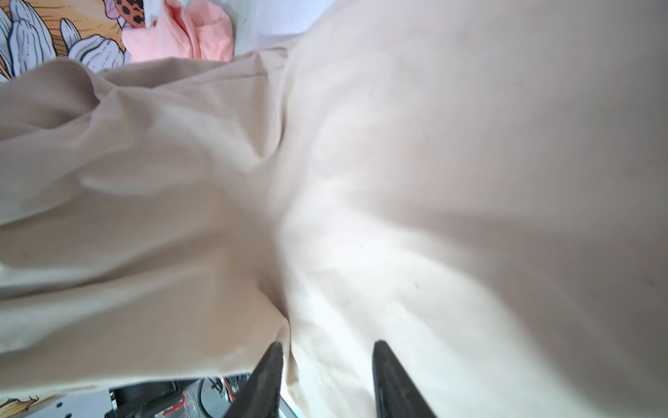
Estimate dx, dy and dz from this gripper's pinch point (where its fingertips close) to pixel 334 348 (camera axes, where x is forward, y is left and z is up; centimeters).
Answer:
(9.4, -0.6, -4.6)

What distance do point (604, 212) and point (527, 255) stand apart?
2.9 cm

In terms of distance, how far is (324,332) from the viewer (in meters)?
0.192

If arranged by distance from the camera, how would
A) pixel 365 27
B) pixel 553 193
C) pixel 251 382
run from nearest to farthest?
pixel 251 382, pixel 553 193, pixel 365 27

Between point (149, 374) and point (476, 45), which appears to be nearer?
point (476, 45)

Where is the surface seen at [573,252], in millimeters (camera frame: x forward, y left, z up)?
(97, -103, -12)

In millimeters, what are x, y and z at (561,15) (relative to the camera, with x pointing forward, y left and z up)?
(90, -89, 74)

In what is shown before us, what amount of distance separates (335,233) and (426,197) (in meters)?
0.063

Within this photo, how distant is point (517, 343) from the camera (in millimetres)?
116

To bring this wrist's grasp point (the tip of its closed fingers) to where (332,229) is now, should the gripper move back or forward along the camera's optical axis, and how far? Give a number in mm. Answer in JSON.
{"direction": "forward", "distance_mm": 71}

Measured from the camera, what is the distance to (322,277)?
0.597 feet

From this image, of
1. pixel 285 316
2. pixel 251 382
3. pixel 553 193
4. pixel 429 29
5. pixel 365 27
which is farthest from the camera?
pixel 285 316

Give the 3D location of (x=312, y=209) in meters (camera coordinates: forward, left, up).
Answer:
(0.174, 0.012, 0.008)

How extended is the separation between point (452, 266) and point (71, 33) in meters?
0.674

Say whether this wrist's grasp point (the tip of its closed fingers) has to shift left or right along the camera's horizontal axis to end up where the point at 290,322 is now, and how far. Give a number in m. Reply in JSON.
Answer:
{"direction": "left", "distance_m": 0.033}

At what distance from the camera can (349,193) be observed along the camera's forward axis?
0.501 ft

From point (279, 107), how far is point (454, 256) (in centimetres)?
15.3

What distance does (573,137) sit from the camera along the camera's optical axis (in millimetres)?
92

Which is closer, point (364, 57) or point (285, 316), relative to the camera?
point (364, 57)

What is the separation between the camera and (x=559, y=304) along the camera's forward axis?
10.3cm

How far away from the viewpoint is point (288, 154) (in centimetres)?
18.2

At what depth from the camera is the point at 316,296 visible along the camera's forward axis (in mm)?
190

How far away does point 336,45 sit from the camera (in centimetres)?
15.1

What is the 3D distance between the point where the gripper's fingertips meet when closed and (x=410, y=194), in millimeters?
91

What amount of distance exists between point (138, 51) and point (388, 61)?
17.48 inches

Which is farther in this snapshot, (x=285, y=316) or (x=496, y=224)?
(x=285, y=316)

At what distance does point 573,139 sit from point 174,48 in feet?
1.162
